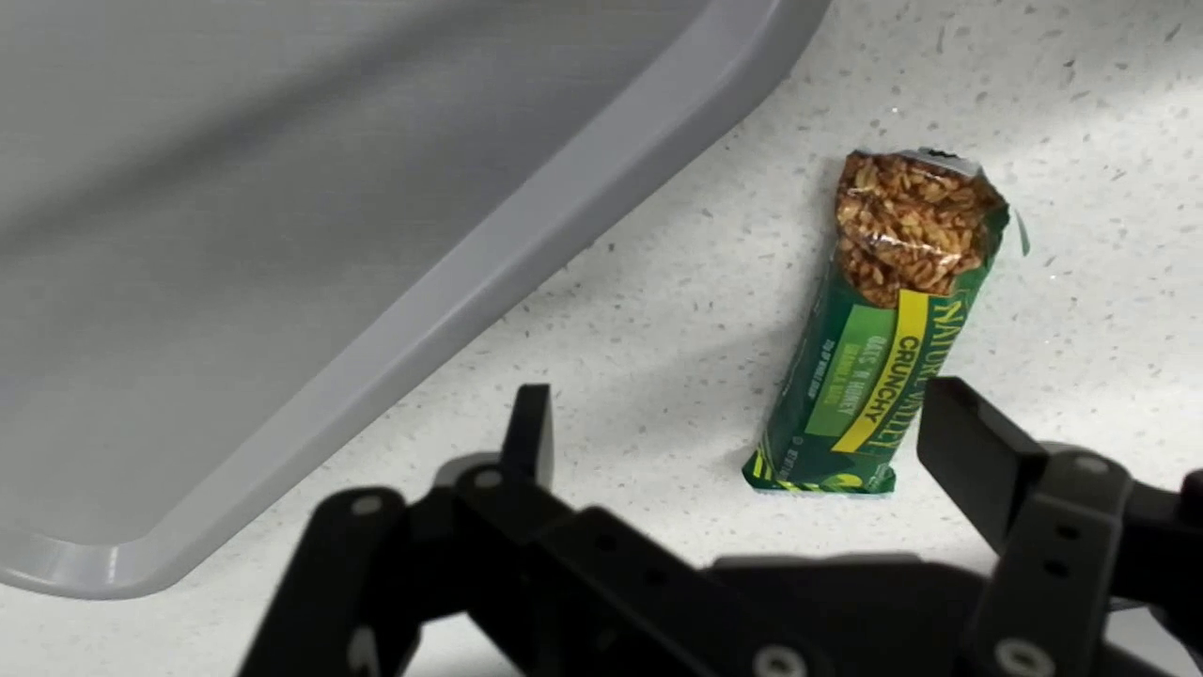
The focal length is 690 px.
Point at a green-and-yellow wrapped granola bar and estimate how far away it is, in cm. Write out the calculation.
Position in the image: (873, 339)
Endpoints: (813, 307), (948, 351)
Span in the image = sqrt((948 - 813)^2 + (351 - 307)^2) = 142 px
Physical span: about 4.0 cm
Distance from the camera = focal length * physical span / span in the image = 690 * 4.0 / 142 = 19.4 cm
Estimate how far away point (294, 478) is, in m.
0.251
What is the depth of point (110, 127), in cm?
18.0
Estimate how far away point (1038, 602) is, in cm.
7.6
